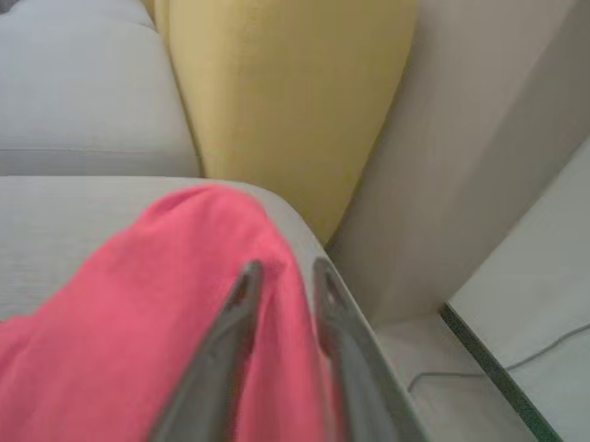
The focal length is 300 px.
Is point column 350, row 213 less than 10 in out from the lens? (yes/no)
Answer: no
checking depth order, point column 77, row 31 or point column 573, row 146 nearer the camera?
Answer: point column 573, row 146
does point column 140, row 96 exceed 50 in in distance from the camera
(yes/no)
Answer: no
